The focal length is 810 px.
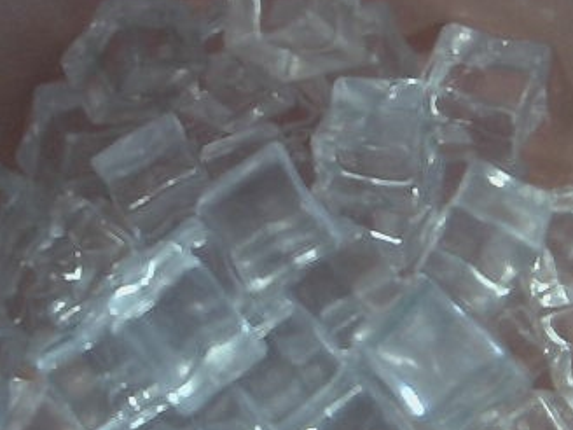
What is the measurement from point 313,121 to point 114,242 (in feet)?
0.176

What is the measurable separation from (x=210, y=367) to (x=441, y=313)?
0.182ft

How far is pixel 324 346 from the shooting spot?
0.603ft

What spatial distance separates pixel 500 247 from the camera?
0.195 metres

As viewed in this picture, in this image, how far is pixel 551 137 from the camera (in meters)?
0.197

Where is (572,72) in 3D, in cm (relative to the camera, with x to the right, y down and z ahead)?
(6.2, -3.1, 18.2)

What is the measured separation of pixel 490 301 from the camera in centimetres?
19.6

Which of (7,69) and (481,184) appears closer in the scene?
(7,69)

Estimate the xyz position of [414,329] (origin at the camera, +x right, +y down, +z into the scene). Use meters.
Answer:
(0.029, 0.026, 0.190)

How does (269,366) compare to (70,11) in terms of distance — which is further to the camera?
(269,366)

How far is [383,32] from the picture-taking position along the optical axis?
185 mm

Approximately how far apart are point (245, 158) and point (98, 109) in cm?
3.6

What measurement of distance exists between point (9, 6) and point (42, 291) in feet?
0.232

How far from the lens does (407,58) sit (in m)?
0.189

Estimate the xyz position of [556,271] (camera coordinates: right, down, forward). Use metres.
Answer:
(0.063, 0.013, 0.200)

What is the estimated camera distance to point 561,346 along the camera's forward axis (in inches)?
8.03

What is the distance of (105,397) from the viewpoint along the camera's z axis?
176 millimetres

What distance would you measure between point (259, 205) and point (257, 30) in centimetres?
3.9

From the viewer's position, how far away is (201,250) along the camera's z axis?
172 millimetres

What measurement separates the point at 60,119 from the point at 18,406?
6.7cm
